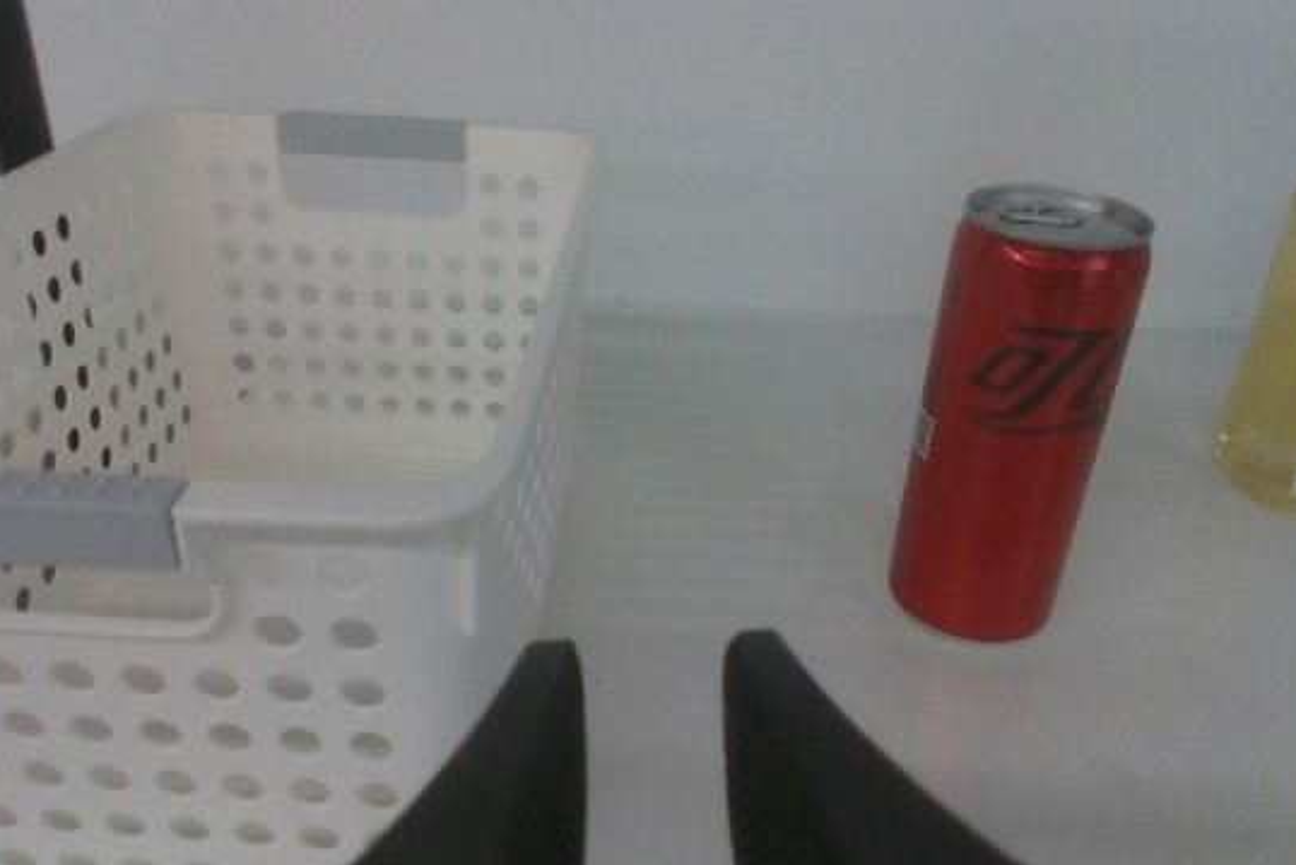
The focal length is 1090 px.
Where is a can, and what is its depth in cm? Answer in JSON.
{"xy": [1015, 422], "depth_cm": 32.6}
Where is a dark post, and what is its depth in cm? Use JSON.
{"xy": [3, 78], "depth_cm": 39.3}
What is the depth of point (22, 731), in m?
0.222
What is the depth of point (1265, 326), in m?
0.455
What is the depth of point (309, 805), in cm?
23.4
